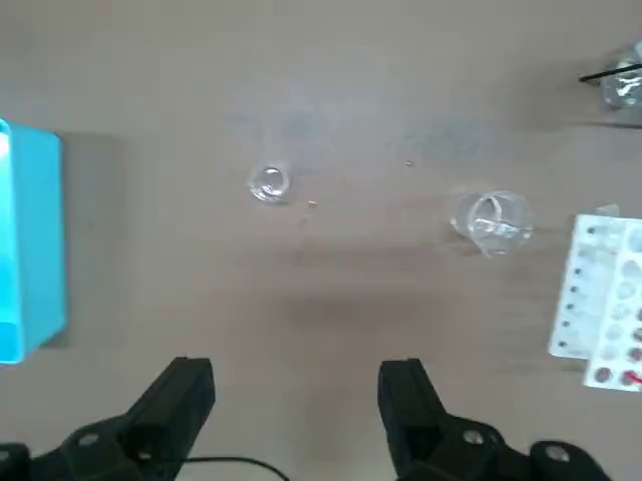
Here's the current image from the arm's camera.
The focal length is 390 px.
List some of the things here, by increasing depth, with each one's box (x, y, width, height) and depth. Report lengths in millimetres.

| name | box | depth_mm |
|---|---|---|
| white perforated plate | [585, 219, 57, 173] | 494 |
| blue plastic container | [0, 119, 67, 245] | 526 |
| white perforated plate | [549, 214, 76, 145] | 556 |
| clear plastic cup | [450, 191, 84, 67] | 561 |
| clear plastic cup | [248, 163, 43, 41] | 567 |

